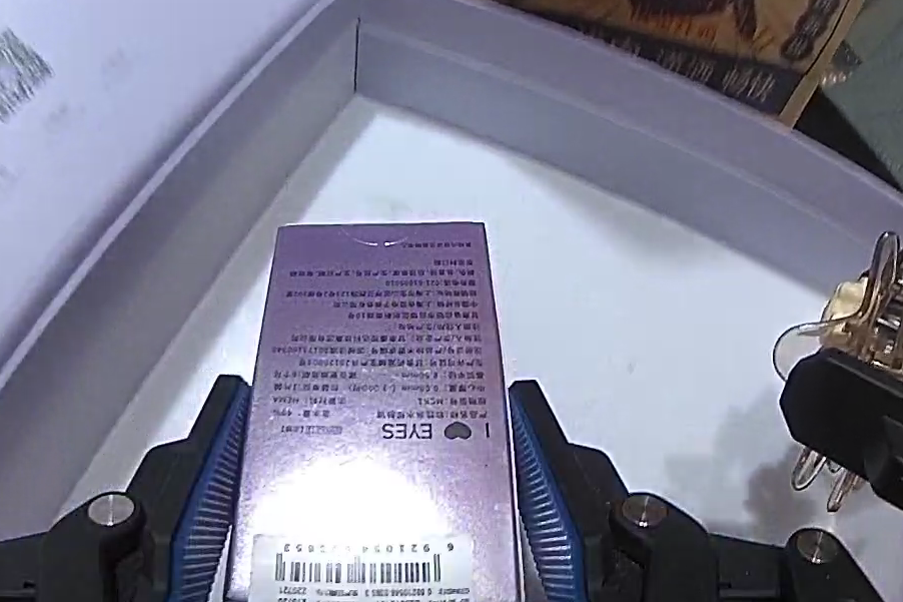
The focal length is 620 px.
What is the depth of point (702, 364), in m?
0.17
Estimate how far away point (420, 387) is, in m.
0.11
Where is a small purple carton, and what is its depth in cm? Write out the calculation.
Location: (379, 317)
Edge pixels: (248, 421), (509, 421)
Apparent span = 509 - 248 = 261 px
True span ≈ 4.8 cm
Depth = focal length * true span / apparent span = 620 * 4.8 / 261 = 11.4 cm
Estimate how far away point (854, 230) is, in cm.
16.6
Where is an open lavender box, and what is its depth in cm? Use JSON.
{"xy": [625, 236], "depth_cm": 19.9}
